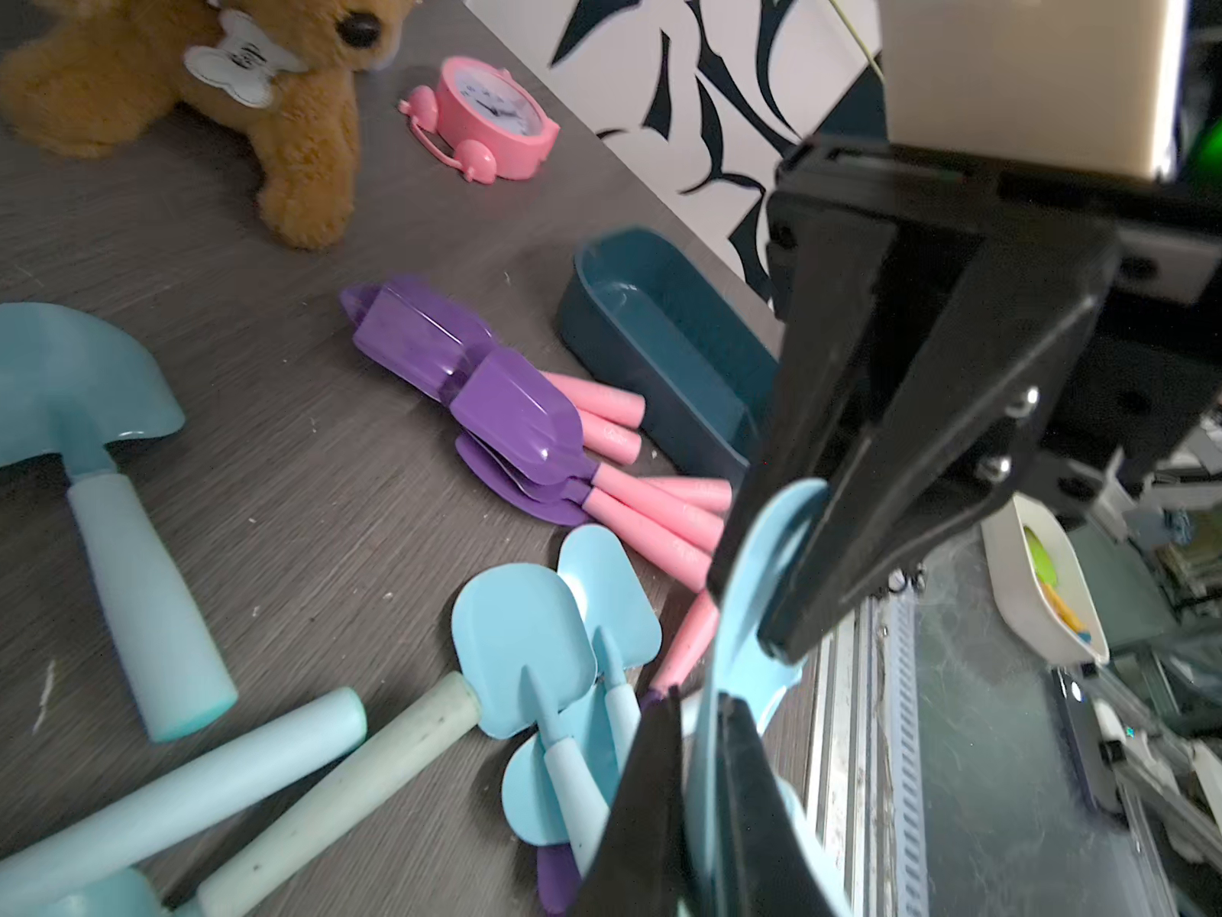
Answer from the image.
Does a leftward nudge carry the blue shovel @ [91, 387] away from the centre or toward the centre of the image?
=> Away from the centre
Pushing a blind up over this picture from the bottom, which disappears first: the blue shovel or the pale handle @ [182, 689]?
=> The pale handle
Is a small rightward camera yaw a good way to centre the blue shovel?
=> No
